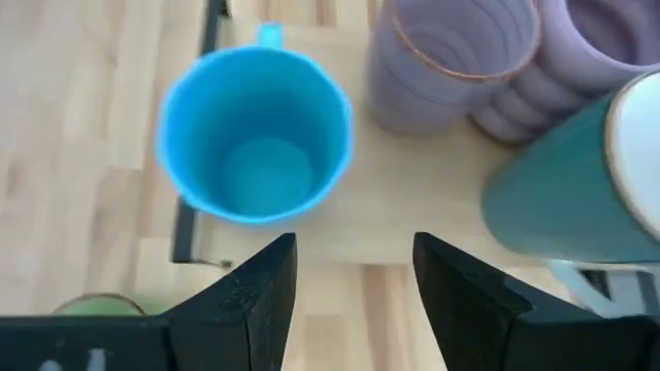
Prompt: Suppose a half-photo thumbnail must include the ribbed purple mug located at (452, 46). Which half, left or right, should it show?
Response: Right.

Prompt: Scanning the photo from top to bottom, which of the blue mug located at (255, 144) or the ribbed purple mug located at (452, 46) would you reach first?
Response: The ribbed purple mug.

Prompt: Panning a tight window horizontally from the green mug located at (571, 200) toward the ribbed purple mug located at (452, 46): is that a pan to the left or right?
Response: Left.

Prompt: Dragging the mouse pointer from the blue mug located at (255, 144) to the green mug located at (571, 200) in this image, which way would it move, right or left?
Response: Right.

